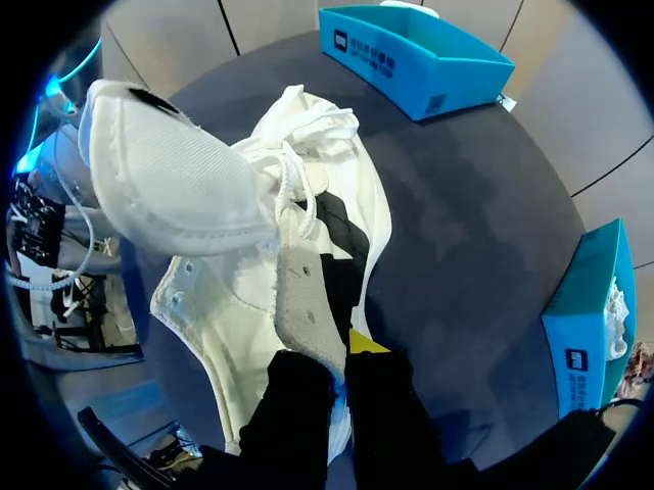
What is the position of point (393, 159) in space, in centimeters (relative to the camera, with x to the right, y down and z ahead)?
(7.9, -13.8, 29.8)

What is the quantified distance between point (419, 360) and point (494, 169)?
34.1 centimetres

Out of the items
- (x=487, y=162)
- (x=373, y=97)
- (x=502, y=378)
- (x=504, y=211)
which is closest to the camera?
(x=502, y=378)

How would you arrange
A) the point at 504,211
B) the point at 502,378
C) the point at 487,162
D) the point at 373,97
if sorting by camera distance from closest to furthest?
the point at 502,378 → the point at 504,211 → the point at 487,162 → the point at 373,97

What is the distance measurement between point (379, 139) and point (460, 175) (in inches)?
5.61

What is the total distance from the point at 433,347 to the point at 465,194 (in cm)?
22.8

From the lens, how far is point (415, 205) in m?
0.281

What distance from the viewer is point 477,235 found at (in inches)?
10.63

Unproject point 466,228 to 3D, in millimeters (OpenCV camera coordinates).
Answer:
(181, -33, 272)

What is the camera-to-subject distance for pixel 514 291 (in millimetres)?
249

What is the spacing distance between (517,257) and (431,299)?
176mm

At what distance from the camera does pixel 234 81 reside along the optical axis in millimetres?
373

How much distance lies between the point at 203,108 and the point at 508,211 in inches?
26.66

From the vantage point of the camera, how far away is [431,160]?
0.976 ft

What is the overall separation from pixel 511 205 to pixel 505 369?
0.889 ft

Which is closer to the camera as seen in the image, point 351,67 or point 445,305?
point 445,305

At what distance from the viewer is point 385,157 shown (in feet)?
0.981

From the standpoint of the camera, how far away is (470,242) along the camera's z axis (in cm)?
26.8

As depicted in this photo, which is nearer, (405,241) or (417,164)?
(405,241)

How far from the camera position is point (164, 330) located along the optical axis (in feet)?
0.800

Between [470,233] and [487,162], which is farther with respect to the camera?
[487,162]

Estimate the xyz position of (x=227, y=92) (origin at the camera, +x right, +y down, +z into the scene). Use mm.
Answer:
(-278, -387, 361)

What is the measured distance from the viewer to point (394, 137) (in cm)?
30.8
